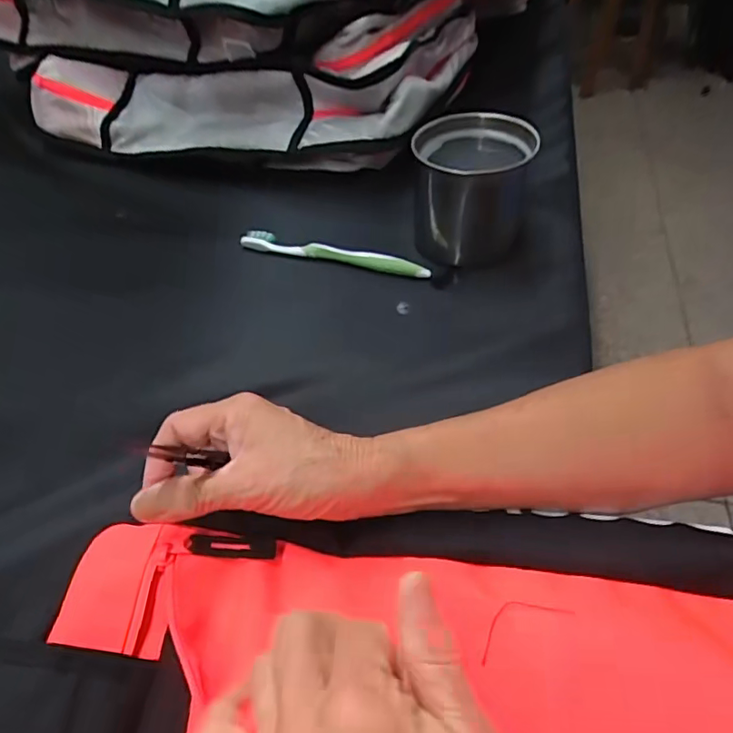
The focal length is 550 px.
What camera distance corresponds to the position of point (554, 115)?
2.292 feet

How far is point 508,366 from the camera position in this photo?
16.71 inches

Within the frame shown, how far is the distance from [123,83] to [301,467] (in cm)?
58.9

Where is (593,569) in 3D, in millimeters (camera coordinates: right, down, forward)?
(122, 110, 295)

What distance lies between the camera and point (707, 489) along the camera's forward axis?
323 millimetres

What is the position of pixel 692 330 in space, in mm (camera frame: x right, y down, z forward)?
(1002, -105, 1757)

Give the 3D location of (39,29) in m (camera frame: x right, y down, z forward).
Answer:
(-0.397, -0.406, 0.680)

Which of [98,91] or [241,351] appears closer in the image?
[241,351]

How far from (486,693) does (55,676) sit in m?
0.20

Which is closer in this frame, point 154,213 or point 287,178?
point 154,213

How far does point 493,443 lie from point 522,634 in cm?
9.8

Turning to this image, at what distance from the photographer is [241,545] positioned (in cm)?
29.6

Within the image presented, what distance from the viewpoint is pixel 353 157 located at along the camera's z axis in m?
0.60

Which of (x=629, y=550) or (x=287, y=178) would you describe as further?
(x=287, y=178)

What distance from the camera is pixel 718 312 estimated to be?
1.78 metres

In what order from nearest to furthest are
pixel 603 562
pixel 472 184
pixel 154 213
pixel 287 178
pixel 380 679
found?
pixel 380 679
pixel 603 562
pixel 472 184
pixel 154 213
pixel 287 178

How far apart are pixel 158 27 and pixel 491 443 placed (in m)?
0.60

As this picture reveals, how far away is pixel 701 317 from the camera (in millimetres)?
1766

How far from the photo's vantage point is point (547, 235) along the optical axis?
543 millimetres

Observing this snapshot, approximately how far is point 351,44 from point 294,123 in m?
0.10

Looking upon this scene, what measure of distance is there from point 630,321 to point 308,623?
1725 millimetres

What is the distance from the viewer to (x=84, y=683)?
245mm

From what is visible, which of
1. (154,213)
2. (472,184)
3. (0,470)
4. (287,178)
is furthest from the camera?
(287,178)
